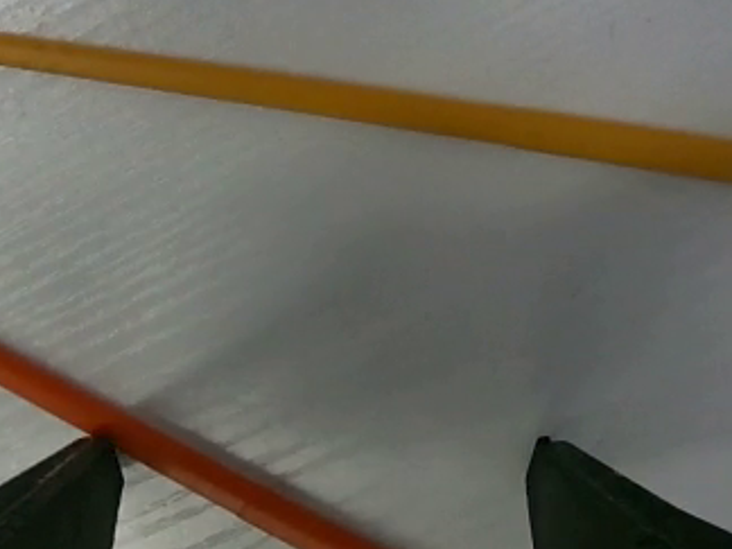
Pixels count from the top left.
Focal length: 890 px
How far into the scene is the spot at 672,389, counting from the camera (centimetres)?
14.6
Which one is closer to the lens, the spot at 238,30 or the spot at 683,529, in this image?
spot at 683,529
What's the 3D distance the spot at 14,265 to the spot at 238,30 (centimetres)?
5.0
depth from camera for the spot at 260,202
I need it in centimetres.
13.5
